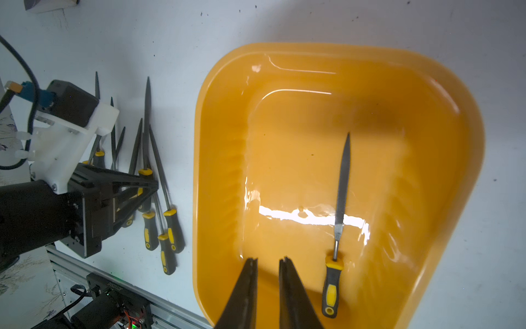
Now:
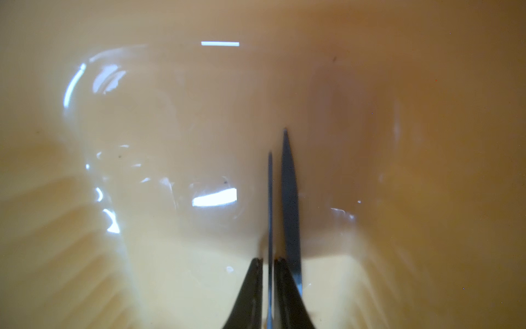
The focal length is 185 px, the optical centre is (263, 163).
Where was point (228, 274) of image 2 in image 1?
[297, 217]
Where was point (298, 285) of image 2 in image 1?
[338, 233]
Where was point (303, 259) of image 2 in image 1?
[343, 215]
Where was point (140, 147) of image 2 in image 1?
[275, 136]
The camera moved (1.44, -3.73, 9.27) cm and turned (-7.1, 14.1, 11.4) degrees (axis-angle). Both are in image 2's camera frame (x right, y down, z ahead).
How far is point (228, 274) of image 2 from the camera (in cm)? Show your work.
Same point in image 1: (297, 217)
Lens distortion: small, but non-square pixels can throw off triangulation
Depth by eye ≈ 11.1 cm
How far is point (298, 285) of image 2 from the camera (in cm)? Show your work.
Same point in image 1: (338, 233)
Lens distortion: small, but non-square pixels can throw off triangulation
Depth by eye ≈ 10.8 cm
